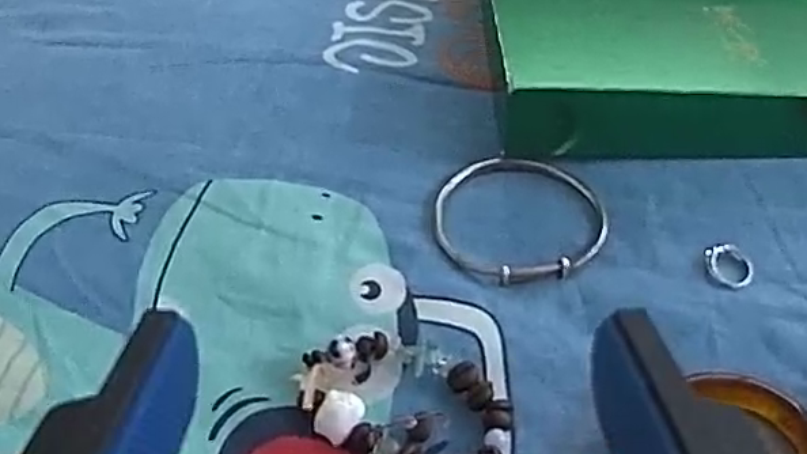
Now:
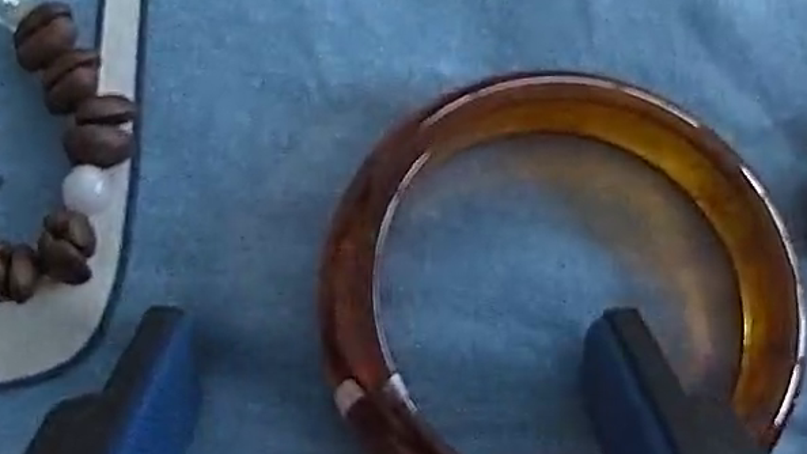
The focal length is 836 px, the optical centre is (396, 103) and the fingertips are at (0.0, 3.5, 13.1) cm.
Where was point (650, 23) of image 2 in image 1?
[744, 348]
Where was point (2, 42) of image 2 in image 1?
[438, 380]
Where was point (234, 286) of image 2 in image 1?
out of view
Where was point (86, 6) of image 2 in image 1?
[477, 362]
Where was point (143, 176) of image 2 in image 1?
[517, 435]
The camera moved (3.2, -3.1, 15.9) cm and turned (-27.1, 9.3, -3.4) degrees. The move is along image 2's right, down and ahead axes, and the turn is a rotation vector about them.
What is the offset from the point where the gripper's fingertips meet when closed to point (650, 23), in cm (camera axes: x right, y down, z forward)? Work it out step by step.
In image 1: (744, 348)
Lens distortion: too large to triangulate
Depth ≈ 14.8 cm
Right of the camera ≈ 4.7 cm
Down from the camera ≈ -1.5 cm
Offset = (right, down, depth) - fingertips = (4.7, -1.5, 14.8) - (0.0, 3.5, 13.1) = (4.7, -5.0, 1.7) cm
Between the fingers? no
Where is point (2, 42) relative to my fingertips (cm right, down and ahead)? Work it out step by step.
In image 1: (438, 380)
Lens distortion: too large to triangulate
Depth ≈ 12.9 cm
Right of the camera ≈ -6.6 cm
Down from the camera ≈ -1.0 cm
Offset = (right, down, depth) - fingertips = (-6.6, -1.0, 12.9) - (0.0, 3.5, 13.1) = (-6.6, -4.5, -0.2) cm
Between the fingers? no
